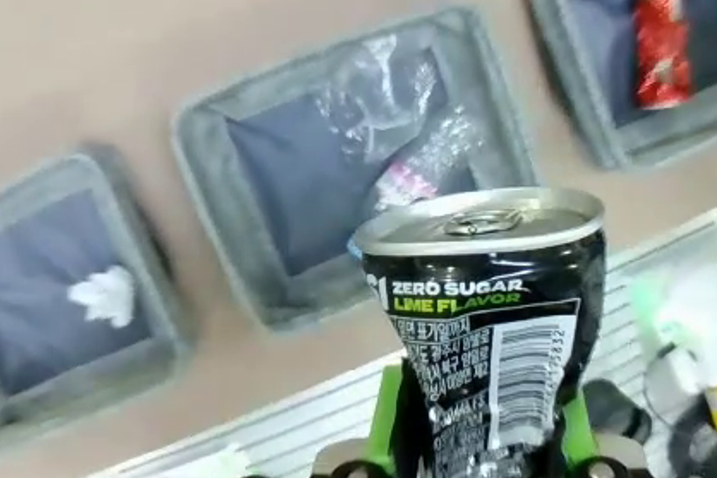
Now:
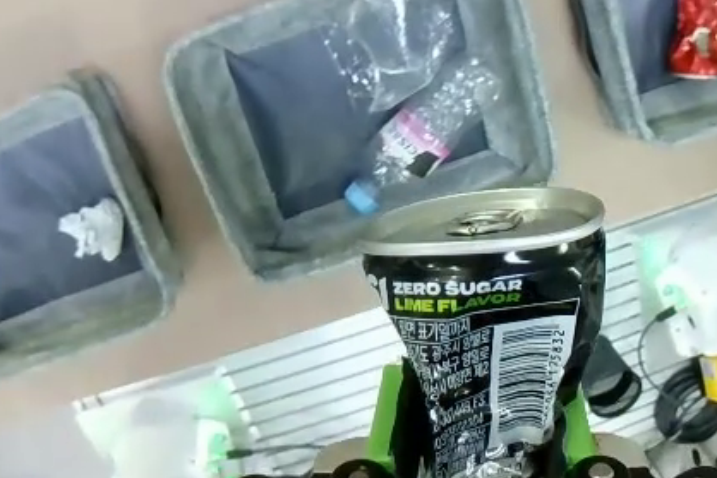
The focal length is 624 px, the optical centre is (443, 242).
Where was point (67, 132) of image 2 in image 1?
[76, 204]
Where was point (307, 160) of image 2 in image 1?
[308, 218]
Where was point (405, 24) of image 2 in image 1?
[391, 83]
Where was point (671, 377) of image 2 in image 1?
[680, 417]
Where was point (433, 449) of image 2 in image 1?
on the gripper
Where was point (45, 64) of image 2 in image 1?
[53, 138]
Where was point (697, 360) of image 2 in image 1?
[703, 395]
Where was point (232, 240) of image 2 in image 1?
[242, 293]
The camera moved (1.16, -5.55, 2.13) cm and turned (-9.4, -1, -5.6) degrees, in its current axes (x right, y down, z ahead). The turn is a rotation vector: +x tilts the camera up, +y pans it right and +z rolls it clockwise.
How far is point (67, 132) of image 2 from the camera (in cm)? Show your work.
In image 1: (76, 204)
Lens distortion: too large to triangulate
Estimated depth ≈ 49.3 cm
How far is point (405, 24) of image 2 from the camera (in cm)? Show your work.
In image 1: (391, 83)
Lens distortion: too large to triangulate
Estimated depth ≈ 50.0 cm
